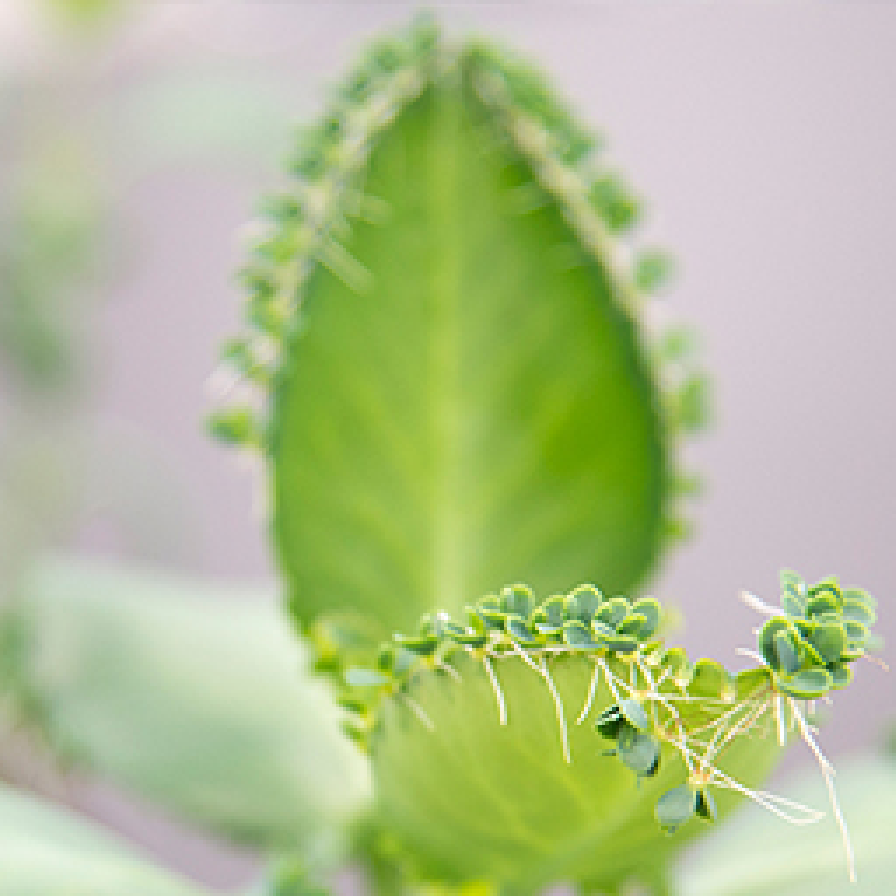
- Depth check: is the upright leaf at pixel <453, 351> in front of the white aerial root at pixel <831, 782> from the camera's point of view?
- No
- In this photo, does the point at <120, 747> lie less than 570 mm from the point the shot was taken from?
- Yes
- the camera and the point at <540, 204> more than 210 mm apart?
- Yes
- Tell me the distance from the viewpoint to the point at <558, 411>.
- 285 mm
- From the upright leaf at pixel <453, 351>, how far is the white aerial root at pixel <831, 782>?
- 79 mm
